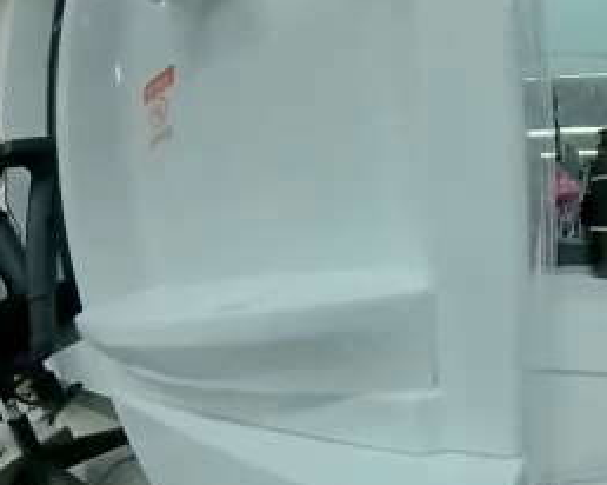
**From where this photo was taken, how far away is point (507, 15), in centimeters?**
7.9 cm

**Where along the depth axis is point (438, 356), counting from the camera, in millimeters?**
91 mm

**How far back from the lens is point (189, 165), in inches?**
8.0 in

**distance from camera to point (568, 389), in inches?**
12.3 in

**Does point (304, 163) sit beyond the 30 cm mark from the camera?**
nope

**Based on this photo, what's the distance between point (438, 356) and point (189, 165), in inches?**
6.4 in

